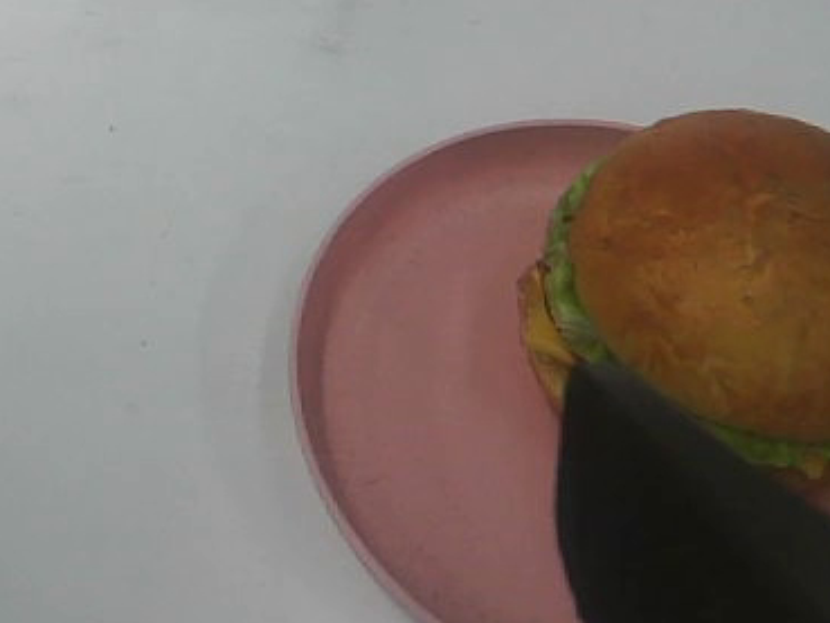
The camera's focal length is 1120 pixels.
<question>With respect to the gripper, is the pink plate at column 428, row 419 located on the left or on the right?</question>
<answer>Right.</answer>
<question>Looking at the image, does the burger at column 754, row 271 sit to the right of the end effector? (yes/no)</question>
<answer>Yes.</answer>
<question>How far forward along the tool axis does the burger at column 754, row 271 sit relative to the gripper's fingertips? Say it as you would aloud.</question>
<answer>Sixteen centimetres.</answer>
<question>Report the distance the pink plate at column 428, row 419 lies ahead of the fingertips along the gripper's heading. Say it as you would aloud.</question>
<answer>Twenty-two centimetres.</answer>
